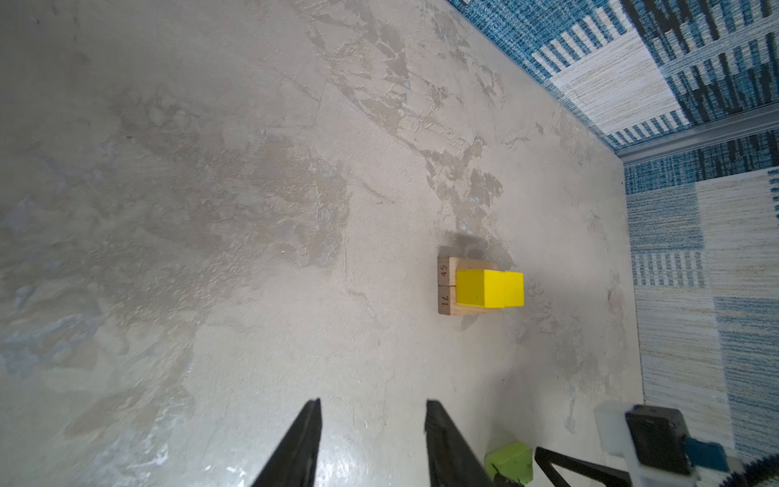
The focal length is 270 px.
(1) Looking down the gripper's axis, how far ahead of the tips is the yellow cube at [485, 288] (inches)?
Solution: 4.8 inches along the approach axis.
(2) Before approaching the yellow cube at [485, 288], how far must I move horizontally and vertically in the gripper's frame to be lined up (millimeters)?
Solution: It's 95 millimeters right and 51 millimeters down in the gripper's frame.
